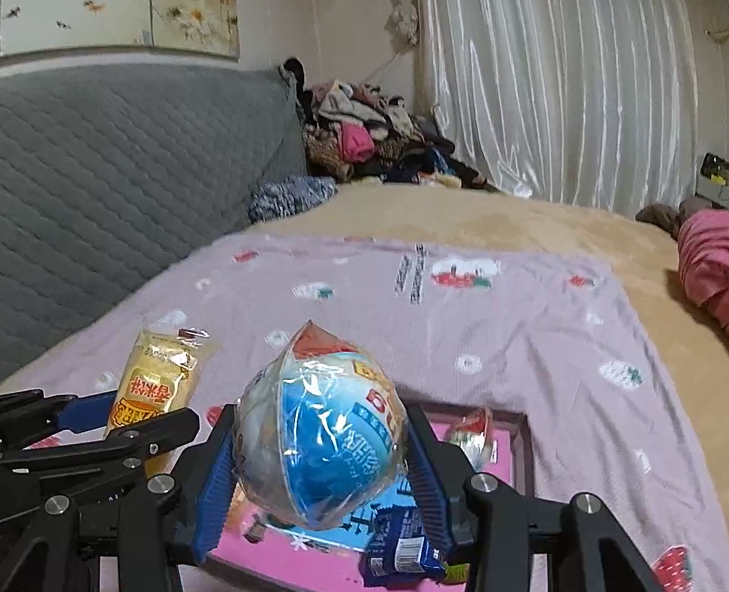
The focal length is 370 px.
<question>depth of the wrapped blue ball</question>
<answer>0.08 m.</answer>
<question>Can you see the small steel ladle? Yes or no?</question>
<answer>No.</answer>
